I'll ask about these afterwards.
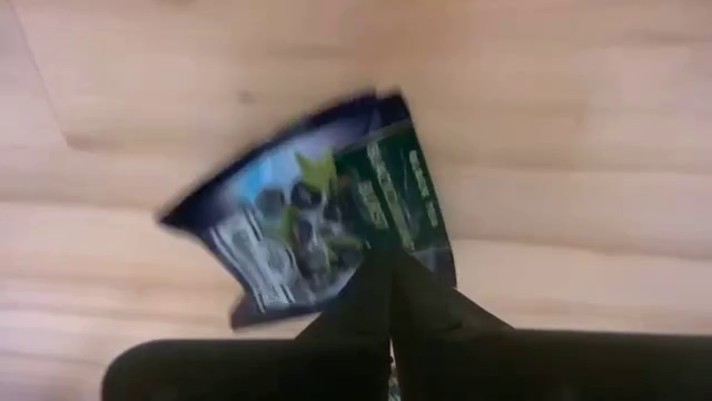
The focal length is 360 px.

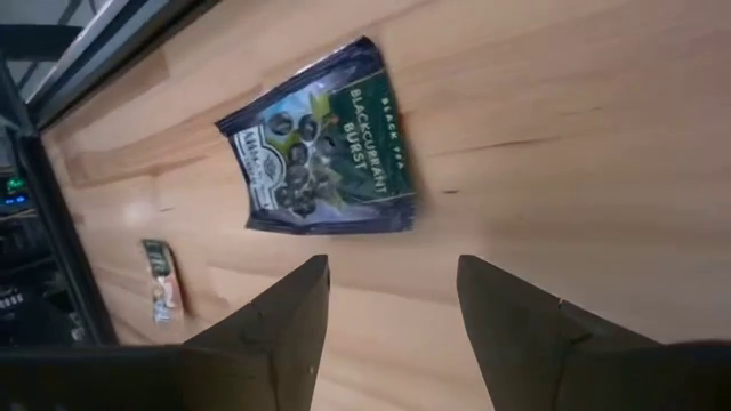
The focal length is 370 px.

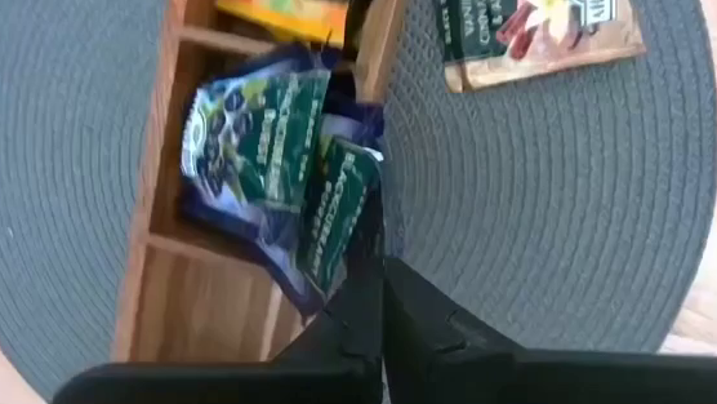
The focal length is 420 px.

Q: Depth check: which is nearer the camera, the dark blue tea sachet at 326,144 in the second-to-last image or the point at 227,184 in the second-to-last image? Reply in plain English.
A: Should be the dark blue tea sachet at 326,144 in the second-to-last image.
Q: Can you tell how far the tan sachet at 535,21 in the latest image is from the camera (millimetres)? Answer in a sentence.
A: It's 169 mm away.
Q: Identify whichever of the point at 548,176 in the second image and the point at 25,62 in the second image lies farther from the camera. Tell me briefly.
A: Looks like the point at 25,62 in the second image.
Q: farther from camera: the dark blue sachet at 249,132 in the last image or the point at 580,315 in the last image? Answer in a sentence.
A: The farther one is the point at 580,315 in the last image.
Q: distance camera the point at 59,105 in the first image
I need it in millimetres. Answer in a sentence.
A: I'd estimate 107 mm.
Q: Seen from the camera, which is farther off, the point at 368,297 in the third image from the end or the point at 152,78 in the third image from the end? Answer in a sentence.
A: The point at 152,78 in the third image from the end, it's more distant.
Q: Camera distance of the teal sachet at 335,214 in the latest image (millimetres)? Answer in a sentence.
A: It's 131 mm away.
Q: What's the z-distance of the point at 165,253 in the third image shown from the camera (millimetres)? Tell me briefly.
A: Maybe 167 mm.
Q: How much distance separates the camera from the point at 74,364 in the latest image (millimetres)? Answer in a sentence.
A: I'd estimate 221 mm.
